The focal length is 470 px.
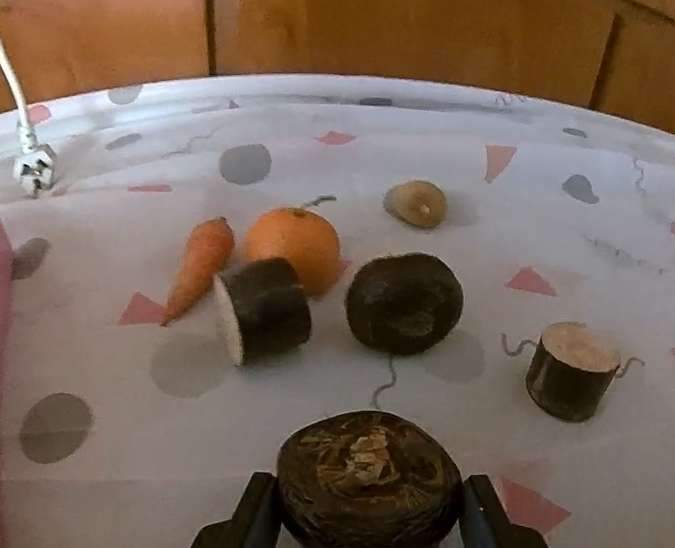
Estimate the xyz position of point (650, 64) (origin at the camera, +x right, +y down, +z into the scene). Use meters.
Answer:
(0.338, -0.256, 0.403)

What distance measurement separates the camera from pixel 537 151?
0.30 metres

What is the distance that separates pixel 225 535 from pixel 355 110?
34.3cm

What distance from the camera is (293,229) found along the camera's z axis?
0.19 m

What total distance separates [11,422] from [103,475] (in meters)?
0.05

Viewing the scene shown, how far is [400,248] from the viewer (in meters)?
0.24

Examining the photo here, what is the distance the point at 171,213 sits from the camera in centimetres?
23.9

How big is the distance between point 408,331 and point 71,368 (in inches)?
5.17

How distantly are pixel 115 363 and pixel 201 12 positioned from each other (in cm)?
32.7

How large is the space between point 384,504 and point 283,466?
0.03 metres

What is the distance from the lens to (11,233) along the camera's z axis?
0.22 metres

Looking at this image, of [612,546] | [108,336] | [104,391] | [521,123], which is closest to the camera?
[612,546]

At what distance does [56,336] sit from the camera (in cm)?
17.2

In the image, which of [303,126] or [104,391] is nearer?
[104,391]

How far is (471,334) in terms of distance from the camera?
0.628 ft

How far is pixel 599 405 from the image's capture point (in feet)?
0.54

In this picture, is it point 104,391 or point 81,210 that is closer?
point 104,391

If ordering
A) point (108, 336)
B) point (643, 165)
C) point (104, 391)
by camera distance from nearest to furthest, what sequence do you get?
1. point (104, 391)
2. point (108, 336)
3. point (643, 165)

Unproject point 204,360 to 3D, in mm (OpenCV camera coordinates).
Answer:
(-50, 31, 168)

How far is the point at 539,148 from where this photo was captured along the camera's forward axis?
30.1 cm

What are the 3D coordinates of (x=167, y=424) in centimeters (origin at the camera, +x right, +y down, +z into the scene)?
(-5.8, 4.9, 14.4)

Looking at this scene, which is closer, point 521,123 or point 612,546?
point 612,546

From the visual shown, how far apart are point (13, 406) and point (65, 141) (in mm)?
286
